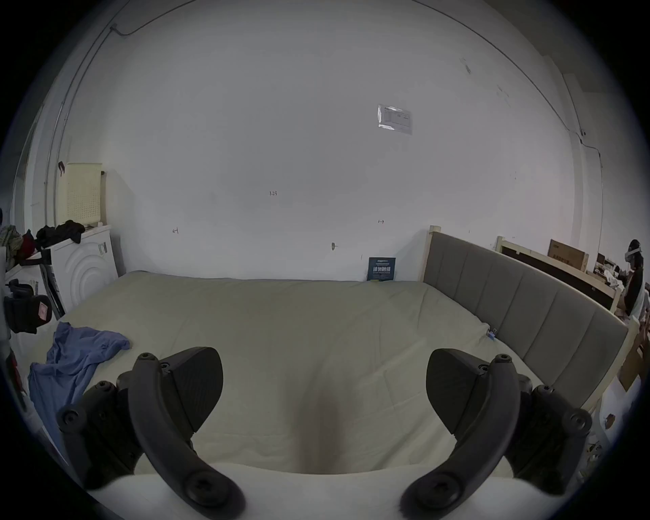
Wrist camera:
How far does the point at (226,105) lie from the point of view of this shot? Give it in millimetres. Digits only. 763
Depth of the point at (419,207) from the viewer? Give it in millimetres. Digits only. 1049
The point at (245,344) closer than 1000 millimeters to the lens? yes
Checking: how far is the point at (378,343) from the point at (245,344)? Give it in millimetres. Digits only. 418
Distance to the point at (276,230) exceeds distance to the point at (193,324) by how much? Give it in millimetres. Digits only. 453
Give me the depth of the point at (378,343). Give it in millimetres. Digits only. 562
If I'm looking through this camera, how far away is the point at (437,376)? Give it in millimetres. Digits only. 75
Measure how far the point at (226,105) and the point at (276,230) are from each other. Give it in millimetres. Digits only. 819
